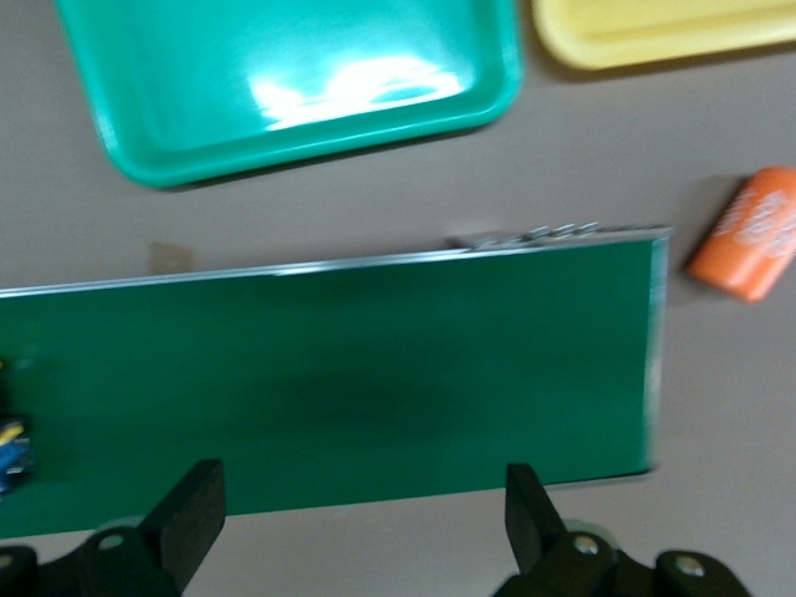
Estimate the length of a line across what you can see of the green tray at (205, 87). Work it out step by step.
Physical size ≈ 25.1 cm
Opposite edges: (87, 93), (516, 93)
Size in the image = 516 - 87 = 429 px
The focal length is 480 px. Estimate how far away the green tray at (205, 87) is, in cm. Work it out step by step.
Depth = focal length · physical size / size in the image = 480 · 25.1 / 429 = 28.1 cm
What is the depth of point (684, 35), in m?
0.286
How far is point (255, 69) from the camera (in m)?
0.298
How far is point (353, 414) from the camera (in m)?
0.280
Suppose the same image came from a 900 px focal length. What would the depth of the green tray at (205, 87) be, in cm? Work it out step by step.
Depth = focal length · physical size / size in the image = 900 · 25.1 / 429 = 52.7 cm
